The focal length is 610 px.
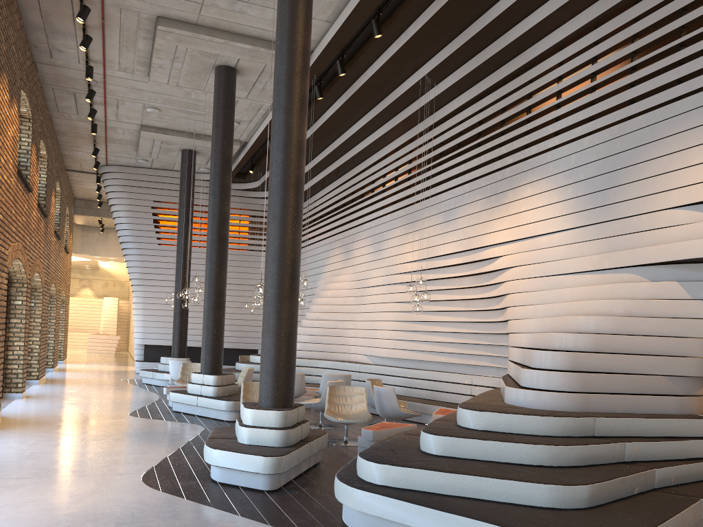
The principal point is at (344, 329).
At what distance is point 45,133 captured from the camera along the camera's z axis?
1305 cm

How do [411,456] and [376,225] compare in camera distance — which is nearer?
[411,456]

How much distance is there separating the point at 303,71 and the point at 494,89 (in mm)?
3877

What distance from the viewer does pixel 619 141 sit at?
21.5ft

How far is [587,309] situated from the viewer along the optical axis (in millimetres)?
6370

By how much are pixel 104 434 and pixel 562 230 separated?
6513 millimetres

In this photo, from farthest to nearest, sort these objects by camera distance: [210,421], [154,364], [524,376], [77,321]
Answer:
[77,321]
[154,364]
[210,421]
[524,376]

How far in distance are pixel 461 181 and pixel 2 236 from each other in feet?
22.5

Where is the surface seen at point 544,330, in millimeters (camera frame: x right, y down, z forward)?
(2272, 16, 6889)

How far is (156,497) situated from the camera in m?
5.27

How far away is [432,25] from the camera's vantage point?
827 centimetres

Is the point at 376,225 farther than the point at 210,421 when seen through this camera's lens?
Yes

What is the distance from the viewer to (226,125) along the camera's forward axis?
10380 millimetres

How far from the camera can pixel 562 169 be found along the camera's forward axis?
7.37 m

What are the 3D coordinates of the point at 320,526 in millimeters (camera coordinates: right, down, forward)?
(-183, 1542, 4720)

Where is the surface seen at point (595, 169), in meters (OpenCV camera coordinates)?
(2.84, -1.81, 6.86)

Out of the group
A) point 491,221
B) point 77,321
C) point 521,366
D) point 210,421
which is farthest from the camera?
point 77,321

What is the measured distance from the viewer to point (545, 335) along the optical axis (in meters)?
6.29

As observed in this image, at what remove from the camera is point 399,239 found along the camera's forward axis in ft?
37.8

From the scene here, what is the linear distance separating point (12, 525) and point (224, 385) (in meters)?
5.95

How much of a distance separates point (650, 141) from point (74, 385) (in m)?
12.9

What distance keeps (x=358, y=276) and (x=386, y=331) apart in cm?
190

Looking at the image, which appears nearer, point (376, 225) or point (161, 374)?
point (376, 225)
